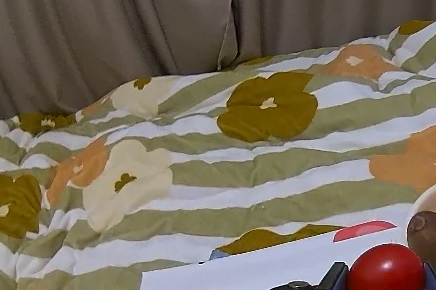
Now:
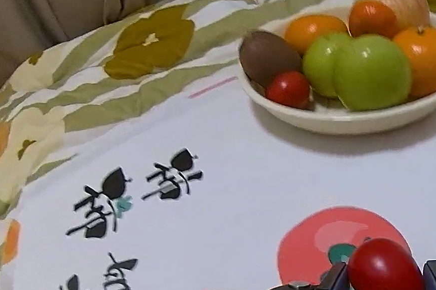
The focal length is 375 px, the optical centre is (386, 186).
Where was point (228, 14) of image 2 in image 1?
[352, 100]
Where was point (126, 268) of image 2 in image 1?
out of view
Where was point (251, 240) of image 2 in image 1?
out of view
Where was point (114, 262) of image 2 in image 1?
out of view
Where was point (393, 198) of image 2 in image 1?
out of view
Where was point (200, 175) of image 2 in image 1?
out of view
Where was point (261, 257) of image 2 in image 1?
out of view
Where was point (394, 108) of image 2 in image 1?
out of view
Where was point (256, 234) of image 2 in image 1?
out of view
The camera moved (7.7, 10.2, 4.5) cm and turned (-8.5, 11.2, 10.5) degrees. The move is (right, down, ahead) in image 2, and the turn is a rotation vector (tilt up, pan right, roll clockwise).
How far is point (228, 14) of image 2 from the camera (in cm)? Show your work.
In image 1: (352, 100)
Lens distortion: too large to triangulate
Depth ~ 73.0 cm
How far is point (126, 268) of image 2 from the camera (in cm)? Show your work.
In image 1: out of view, so can't triangulate
Depth ~ 20.2 cm
